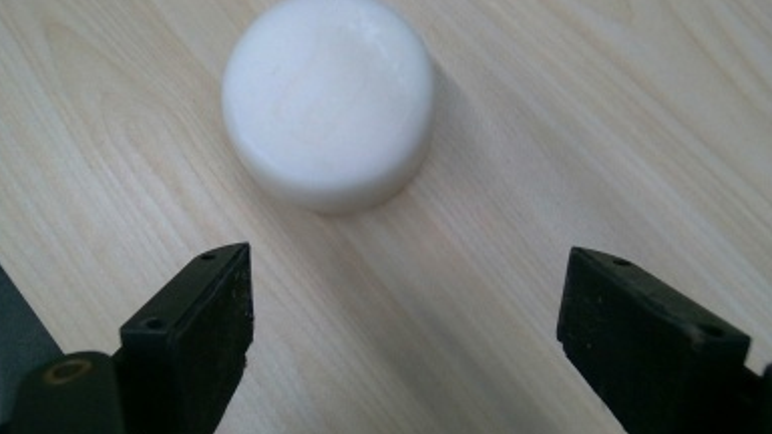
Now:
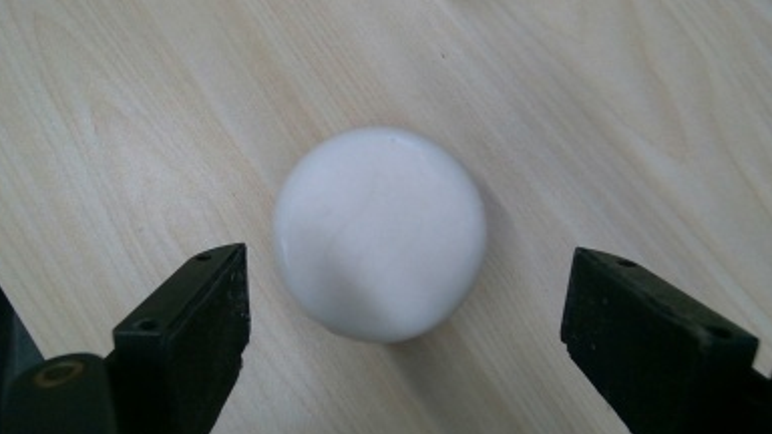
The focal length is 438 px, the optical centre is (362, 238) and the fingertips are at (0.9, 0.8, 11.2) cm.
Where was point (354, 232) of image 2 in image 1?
[303, 86]
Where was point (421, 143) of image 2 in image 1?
out of view
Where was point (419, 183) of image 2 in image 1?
[361, 34]
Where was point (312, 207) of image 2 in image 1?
[259, 69]
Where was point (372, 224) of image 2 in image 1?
[320, 77]
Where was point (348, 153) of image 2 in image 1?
[289, 15]
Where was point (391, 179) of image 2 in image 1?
[333, 33]
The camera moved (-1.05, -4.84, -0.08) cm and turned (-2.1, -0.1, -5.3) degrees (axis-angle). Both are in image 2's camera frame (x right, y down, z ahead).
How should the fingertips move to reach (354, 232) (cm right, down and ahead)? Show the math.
In image 1: (303, 86)
Lens distortion: small
Without the rotation = (303, 86) rotated by (2.1, 0.1, 5.3) degrees = (318, 63)
Shift in y = 63 - 232 = -169 px
Pixels from centre = 63 - 238 = -175 px
Depth = (focal length · move down - pixels from centre · move ahead) / shift = (438 · (-4.84) - (-175) · (-0.08)) / (-169) = (-2119.92 - 14) / (-169) = -2133.92 / (-169) = 12.6 cm
Right of the camera = (x - centre x) · depth / focal length = (354 - 362) · 12.6 / 438 = -0.2 cm
Down from the camera = (y - centre y) · depth / focal length = (232 - 238) · 12.6 / 438 = -0.2 cm
Offset = (right, down, depth) - fingertips = (-0.2, -0.2, 12.6) - (0.9, 0.8, 11.2) = (-1.1, -1.0, 1.4) cm
If I closed now, would that point be between the fingertips? no
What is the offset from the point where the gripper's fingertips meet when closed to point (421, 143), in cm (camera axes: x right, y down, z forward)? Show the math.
In image 1: out of view, so can't triangulate
Depth ≈ 12.8 cm
Right of the camera = (x - centre x) · depth / focal length = (421 - 362) · 12.8 / 438 = 1.7 cm
Down from the camera = (y - centre y) · depth / focal length = (143 - 238) · 12.8 / 438 = -2.8 cm
Offset = (right, down, depth) - fingertips = (1.7, -2.8, 12.8) - (0.9, 0.8, 11.2) = (0.8, -3.6, 1.6) cm
If I closed now, would that point be between the fingertips? no
